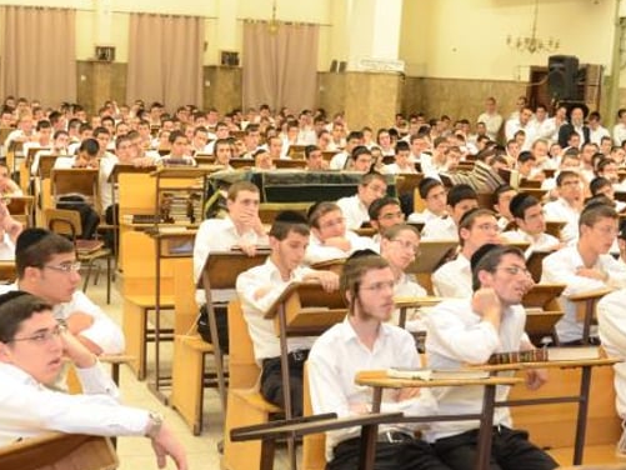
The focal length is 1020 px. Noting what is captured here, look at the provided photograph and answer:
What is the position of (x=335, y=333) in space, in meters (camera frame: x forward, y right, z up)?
(3.84, 0.08, -0.37)

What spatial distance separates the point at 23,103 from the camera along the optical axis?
15.3 metres

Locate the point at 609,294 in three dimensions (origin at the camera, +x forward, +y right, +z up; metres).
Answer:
(4.71, 1.31, -0.27)

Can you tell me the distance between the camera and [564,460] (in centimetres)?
440

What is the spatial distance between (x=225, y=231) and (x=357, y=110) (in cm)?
1042

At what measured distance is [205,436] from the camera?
211 inches

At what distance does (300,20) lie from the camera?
20823 mm

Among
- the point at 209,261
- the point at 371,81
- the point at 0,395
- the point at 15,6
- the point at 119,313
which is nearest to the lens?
the point at 0,395

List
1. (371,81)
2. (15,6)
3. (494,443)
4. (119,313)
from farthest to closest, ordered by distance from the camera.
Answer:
(15,6), (371,81), (119,313), (494,443)

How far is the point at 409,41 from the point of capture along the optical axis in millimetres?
22254

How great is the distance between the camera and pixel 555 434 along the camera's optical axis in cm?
452

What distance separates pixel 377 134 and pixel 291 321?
9886 millimetres

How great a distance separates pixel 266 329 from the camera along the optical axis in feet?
15.8

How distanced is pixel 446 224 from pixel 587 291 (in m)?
2.82

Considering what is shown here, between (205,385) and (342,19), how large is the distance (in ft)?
50.0

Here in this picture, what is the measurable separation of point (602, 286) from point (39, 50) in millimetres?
15800

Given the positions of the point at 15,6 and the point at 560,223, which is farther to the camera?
the point at 15,6

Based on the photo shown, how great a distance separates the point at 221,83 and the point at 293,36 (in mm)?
1670

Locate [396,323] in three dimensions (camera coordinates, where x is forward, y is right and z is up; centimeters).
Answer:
(497, 40, -43)

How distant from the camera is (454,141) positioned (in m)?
13.0

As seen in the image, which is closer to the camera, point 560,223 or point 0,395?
point 0,395

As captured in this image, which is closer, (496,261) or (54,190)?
(496,261)

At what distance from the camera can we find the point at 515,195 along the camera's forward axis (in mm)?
7615
